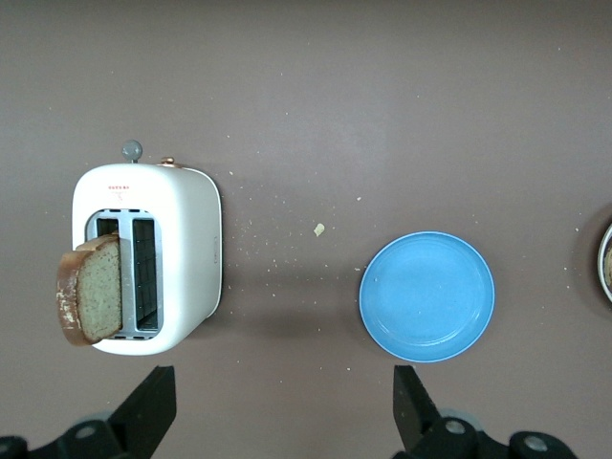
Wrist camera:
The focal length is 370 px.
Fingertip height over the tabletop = 16in
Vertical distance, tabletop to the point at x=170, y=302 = 6in
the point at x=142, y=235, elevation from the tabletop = 5in
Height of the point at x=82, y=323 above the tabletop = 9in
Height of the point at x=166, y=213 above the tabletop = 6in
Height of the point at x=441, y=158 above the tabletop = 0in
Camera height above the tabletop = 22in
